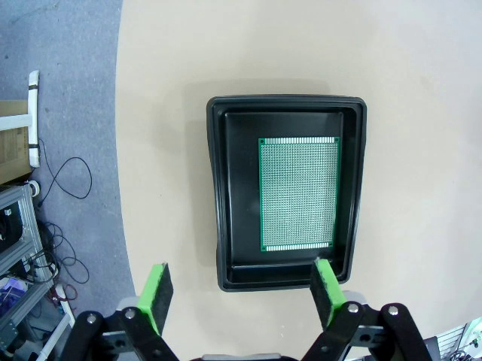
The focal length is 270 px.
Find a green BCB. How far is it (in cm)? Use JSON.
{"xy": [297, 192], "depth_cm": 26.4}
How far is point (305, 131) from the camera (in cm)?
24.6
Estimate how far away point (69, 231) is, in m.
1.21
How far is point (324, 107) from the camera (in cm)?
22.0
